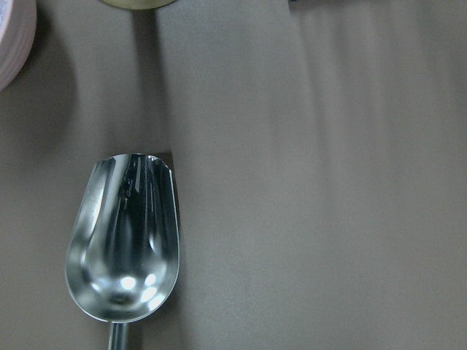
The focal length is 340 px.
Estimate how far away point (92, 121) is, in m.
0.322
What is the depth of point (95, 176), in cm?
30.2
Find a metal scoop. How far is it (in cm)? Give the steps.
Pixel: (122, 258)
Edges: (68, 251), (178, 251)
Span in the image = 178 - 68 = 110 px
True span ≈ 9.4 cm
Distance = focal length · true span / span in the image = 340 · 9.4 / 110 = 29.1 cm
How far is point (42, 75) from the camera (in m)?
0.319
